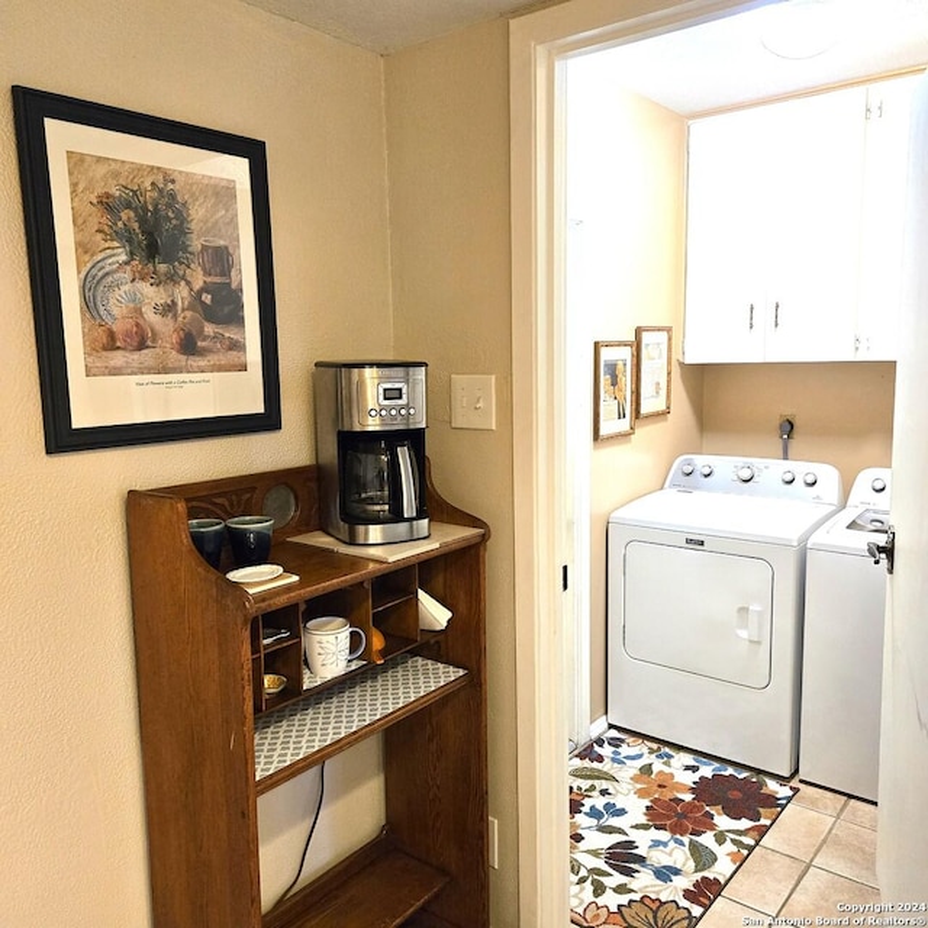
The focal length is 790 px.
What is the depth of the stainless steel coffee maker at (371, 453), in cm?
164.3
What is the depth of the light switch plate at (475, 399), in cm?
181.6
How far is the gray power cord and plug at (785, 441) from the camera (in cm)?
333.6
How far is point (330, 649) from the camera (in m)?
1.50
